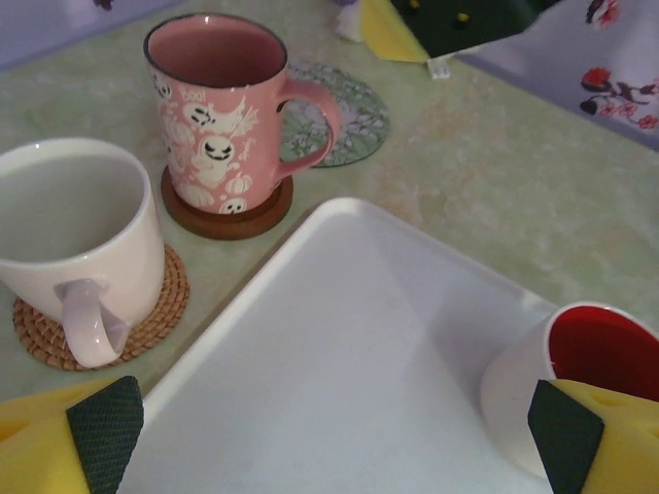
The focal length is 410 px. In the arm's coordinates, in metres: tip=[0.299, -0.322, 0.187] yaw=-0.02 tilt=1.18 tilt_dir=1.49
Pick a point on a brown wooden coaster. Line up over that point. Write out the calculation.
Brown wooden coaster: at (221, 219)
Where the gripper would land: (290, 481)
Error right in the picture ≈ -0.068 m
Error up in the picture ≈ 0.176 m
Picture right, in the arm's axes = (cos(yaw), sin(yaw)) = (cos(-0.02), sin(-0.02)) = (1.000, -0.020)
Picture up, in the arm's axes = (-sin(yaw), cos(yaw)) = (0.020, 1.000)
Move = error right · picture right + error up · picture up = -0.068 · (1.000, -0.020) + 0.176 · (0.020, 1.000) = (-0.064, 0.177) m
New position = tip + move = (0.299, -0.322) + (-0.064, 0.177) = (0.235, -0.145) m
Distance to move = √((-0.064)² + 0.177²) = 0.188 m
Lined up before moving (within 0.02 m)? 0.188 ≥ 0.02, so no
